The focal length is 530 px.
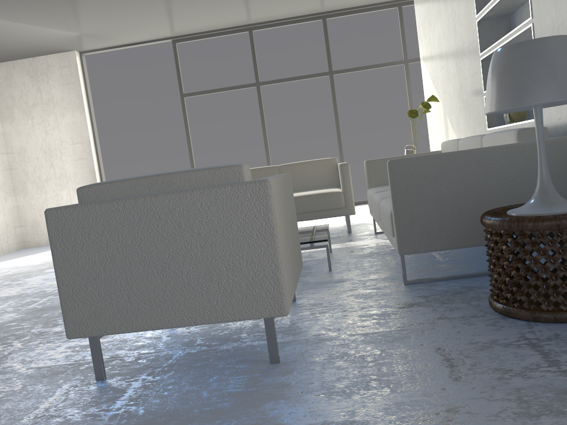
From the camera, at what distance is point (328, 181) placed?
499cm

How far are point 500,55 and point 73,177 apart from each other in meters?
6.37

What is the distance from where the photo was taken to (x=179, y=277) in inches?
66.3

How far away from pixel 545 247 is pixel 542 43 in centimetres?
66

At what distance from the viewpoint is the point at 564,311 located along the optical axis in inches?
66.8

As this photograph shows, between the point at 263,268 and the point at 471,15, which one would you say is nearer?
the point at 263,268

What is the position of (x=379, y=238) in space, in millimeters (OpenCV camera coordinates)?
(724, 195, 3957)

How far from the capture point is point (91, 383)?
5.74 ft

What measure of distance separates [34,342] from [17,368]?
13.5 inches

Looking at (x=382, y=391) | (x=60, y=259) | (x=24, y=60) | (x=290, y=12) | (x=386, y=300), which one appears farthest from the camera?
(x=24, y=60)

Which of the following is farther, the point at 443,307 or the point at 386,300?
the point at 386,300

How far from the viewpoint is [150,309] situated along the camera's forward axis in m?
1.70

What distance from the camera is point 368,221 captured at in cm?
509

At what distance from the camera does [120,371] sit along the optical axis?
72.1 inches

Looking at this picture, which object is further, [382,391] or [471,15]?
[471,15]

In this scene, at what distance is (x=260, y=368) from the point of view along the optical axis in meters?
1.68

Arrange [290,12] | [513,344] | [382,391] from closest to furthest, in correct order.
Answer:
1. [382,391]
2. [513,344]
3. [290,12]

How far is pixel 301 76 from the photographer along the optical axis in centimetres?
684

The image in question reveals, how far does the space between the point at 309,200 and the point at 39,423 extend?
3.14 meters

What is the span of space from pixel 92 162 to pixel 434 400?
21.4ft

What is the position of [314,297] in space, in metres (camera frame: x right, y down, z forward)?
(0.15, 0.40, 2.48)

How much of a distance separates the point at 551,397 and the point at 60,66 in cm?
713

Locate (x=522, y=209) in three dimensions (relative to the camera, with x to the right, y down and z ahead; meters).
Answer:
(0.85, -0.01, 1.86)
